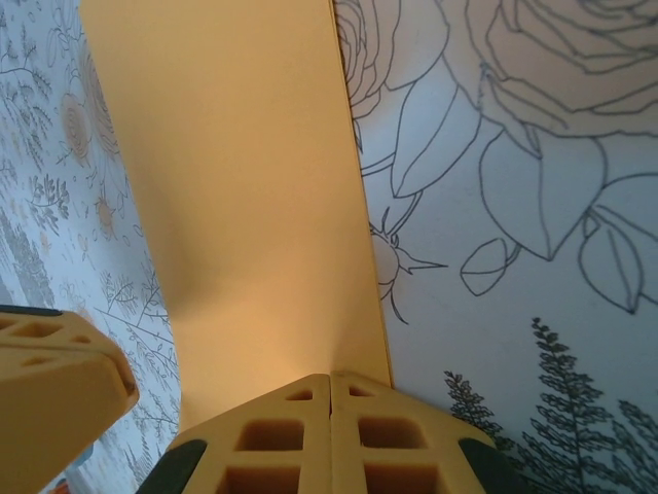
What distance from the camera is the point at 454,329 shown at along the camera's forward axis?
2.66 inches

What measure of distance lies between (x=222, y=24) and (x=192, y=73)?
17 millimetres

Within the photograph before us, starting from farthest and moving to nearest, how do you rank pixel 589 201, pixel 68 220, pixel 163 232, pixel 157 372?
1. pixel 68 220
2. pixel 157 372
3. pixel 163 232
4. pixel 589 201

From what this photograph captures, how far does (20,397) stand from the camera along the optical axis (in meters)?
0.08

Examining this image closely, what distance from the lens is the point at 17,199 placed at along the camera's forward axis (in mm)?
293

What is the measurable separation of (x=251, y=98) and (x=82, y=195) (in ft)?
0.46

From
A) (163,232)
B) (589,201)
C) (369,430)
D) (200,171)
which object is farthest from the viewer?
(163,232)

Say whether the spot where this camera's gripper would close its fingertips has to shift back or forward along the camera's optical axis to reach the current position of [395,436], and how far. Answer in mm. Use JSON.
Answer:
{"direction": "back", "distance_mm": 20}

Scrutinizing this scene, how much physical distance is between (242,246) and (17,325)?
0.216 feet

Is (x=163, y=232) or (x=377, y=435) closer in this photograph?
(x=377, y=435)

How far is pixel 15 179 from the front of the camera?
27.9cm

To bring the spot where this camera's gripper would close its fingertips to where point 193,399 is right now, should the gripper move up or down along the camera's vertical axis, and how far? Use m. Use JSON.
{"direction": "down", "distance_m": 0.023}

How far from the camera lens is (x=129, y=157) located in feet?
0.44

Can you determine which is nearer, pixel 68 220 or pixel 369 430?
pixel 369 430

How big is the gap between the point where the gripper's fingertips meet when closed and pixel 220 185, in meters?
0.06

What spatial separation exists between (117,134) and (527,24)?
13.0 centimetres

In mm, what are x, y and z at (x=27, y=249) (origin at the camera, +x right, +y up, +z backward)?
(-245, -3, -325)

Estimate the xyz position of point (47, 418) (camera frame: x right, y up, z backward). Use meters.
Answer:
(-0.059, -0.036, -0.084)

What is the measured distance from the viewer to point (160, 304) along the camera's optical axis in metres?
0.15

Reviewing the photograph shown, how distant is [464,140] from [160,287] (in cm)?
12.2

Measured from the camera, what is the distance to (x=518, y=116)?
5.2 cm

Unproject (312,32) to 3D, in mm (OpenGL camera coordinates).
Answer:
(-3, 37, -70)

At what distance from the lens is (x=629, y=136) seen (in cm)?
4.5

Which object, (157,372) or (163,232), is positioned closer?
(163,232)

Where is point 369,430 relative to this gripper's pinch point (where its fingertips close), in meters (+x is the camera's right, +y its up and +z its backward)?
(0.007, 0.001, 0.021)

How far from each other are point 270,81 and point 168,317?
0.352 feet

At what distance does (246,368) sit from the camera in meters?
0.12
